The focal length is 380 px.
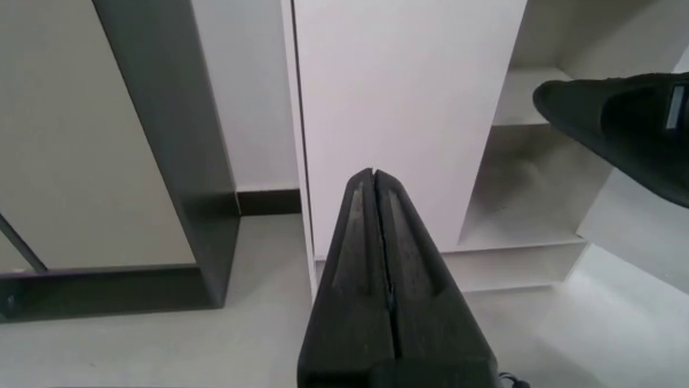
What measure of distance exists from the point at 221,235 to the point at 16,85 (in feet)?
1.278

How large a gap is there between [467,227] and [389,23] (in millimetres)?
398

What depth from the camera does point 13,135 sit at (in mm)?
443

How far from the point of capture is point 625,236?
57.8 centimetres

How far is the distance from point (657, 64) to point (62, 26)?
70.6 cm

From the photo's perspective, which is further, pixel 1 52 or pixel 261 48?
pixel 261 48

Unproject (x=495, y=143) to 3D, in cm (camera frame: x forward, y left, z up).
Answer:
(80.6, -32.5, 10.8)

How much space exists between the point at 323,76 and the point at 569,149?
0.486 m

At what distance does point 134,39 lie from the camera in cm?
42.1

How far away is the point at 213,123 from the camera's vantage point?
70.4 cm

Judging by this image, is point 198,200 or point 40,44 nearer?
point 40,44

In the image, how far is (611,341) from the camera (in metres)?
0.645

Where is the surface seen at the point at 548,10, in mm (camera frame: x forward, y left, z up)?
(647, -355, 318)

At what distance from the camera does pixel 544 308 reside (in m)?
0.696

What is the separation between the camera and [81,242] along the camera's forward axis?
1.812ft

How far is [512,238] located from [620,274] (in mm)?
303

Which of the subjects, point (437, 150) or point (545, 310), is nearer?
point (437, 150)

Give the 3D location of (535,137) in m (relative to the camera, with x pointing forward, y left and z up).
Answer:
(0.769, -0.393, 0.115)

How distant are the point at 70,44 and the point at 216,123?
0.344 m

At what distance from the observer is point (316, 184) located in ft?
1.728

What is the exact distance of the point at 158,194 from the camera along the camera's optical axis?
0.512 meters
